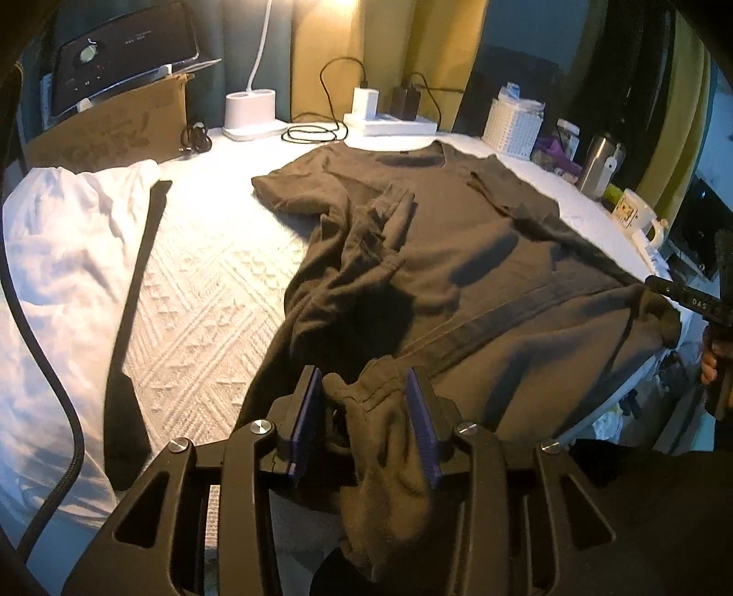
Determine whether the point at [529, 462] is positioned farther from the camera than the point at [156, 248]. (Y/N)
N

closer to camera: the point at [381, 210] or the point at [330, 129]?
the point at [381, 210]

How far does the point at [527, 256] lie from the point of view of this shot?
roughly 25.3 cm

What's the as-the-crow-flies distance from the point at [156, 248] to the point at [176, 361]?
roughly 11.9 cm

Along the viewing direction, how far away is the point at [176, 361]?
roughly 14.0 cm

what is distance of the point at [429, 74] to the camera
roughly 42.5 cm

